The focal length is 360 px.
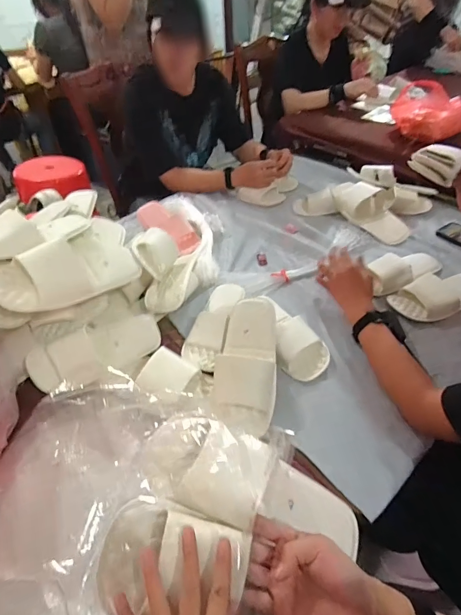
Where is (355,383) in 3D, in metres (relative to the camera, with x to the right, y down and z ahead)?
(0.227, 0.138, 0.659)

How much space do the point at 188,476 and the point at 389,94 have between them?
4.865 feet

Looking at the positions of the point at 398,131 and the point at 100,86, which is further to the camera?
the point at 100,86

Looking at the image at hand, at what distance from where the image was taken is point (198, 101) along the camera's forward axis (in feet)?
3.853

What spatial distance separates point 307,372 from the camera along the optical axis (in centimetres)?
67.2

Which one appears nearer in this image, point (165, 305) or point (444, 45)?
point (165, 305)

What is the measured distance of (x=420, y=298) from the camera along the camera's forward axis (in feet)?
2.456

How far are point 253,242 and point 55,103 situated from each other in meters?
2.124

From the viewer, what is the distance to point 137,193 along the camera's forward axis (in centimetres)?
145.1

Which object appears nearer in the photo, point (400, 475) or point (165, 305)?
point (400, 475)

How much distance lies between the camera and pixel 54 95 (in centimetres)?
226.9

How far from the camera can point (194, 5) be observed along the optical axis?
3.193 feet

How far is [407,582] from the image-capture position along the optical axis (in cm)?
85.2

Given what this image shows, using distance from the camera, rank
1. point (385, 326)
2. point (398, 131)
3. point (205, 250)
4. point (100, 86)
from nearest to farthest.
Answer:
1. point (385, 326)
2. point (205, 250)
3. point (398, 131)
4. point (100, 86)

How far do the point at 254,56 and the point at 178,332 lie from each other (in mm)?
1456

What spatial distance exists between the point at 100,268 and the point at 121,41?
1186mm

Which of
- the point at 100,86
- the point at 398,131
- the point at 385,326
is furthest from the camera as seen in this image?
the point at 100,86

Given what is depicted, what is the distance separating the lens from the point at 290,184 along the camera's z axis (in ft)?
3.626

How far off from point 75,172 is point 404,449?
131.5 cm

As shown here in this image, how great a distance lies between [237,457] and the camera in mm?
408

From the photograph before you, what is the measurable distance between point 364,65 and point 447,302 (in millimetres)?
1062

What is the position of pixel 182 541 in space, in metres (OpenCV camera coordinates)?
(-0.045, 0.219, 0.341)

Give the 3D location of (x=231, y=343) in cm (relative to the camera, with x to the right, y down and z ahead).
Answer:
(0.1, 6.7, 68.3)
